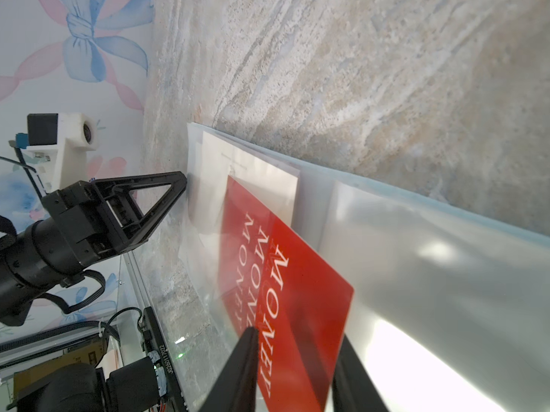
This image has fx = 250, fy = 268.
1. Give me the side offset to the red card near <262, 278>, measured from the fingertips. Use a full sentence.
The side offset from the fingertips to the red card near <262, 278> works out to 1.8 cm left.
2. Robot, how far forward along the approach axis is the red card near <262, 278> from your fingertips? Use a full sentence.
The fingertips would draw even with the red card near <262, 278> after a forward move of 3.0 cm.
